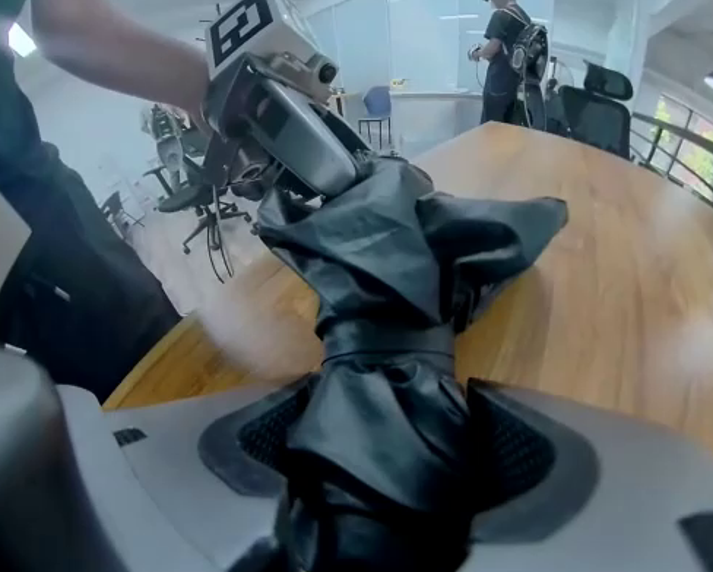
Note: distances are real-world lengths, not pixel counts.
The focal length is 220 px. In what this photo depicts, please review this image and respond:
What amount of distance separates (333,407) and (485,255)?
0.10m

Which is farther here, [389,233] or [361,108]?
[361,108]

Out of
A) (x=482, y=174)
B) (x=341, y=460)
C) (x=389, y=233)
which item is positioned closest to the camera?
(x=341, y=460)

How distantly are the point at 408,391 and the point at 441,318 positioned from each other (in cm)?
3.8

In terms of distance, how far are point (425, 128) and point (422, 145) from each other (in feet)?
0.62

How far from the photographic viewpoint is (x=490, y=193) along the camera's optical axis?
20.8 centimetres

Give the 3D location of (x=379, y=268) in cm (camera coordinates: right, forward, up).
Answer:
(1.0, 10.1, 0.8)

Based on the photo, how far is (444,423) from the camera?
81mm

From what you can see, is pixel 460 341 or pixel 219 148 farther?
pixel 219 148

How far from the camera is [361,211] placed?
104mm

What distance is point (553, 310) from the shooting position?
111 mm

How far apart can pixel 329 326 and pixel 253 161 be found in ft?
0.50

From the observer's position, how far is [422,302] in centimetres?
9.8

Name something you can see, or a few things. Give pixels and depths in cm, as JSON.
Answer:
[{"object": "folded umbrella", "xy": [403, 269], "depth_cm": 10.0}]

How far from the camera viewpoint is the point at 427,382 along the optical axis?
88 millimetres

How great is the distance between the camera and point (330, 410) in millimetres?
85

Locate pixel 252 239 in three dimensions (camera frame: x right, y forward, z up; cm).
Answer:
(-82.5, 166.7, 35.6)

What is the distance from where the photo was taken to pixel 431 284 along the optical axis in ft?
0.32
